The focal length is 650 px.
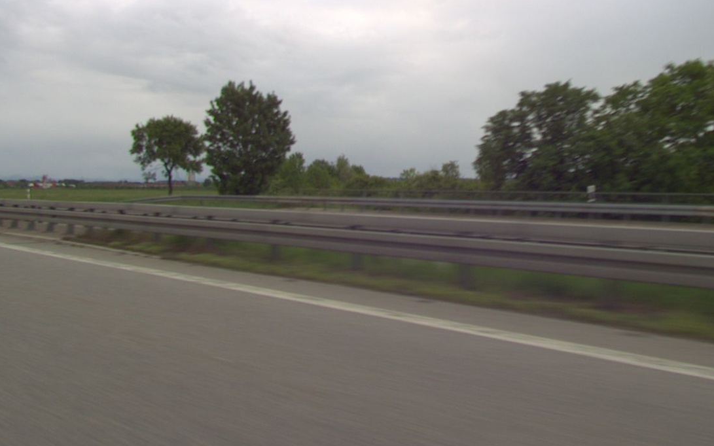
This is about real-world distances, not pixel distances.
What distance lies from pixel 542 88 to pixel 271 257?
2722cm

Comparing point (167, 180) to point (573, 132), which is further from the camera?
point (167, 180)

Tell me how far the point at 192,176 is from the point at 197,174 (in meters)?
0.72

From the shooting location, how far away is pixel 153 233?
1337 centimetres

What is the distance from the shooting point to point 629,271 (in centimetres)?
650

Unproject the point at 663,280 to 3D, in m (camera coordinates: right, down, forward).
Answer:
(2.99, 0.54, 6.22)

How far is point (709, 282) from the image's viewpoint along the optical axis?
5942 mm

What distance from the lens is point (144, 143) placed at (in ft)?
191

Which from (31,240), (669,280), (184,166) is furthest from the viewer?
(184,166)

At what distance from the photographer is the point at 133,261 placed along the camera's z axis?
12.5 metres

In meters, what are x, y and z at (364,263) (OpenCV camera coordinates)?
(0.15, 0.63, 10.83)

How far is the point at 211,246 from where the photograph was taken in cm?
1272

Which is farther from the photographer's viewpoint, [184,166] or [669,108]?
[184,166]

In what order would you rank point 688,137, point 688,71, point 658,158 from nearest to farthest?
point 658,158
point 688,137
point 688,71

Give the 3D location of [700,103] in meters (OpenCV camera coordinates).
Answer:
(18.41, -6.18, 33.29)

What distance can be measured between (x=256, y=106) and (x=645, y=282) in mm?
44935

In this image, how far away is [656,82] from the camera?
118 ft

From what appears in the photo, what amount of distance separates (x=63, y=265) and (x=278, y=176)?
4181 cm

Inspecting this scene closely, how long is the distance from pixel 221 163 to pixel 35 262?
3930 cm

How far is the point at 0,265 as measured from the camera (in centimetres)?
1229

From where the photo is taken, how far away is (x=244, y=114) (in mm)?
49434

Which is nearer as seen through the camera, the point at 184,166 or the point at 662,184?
the point at 662,184

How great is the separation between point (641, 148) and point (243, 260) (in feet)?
84.5
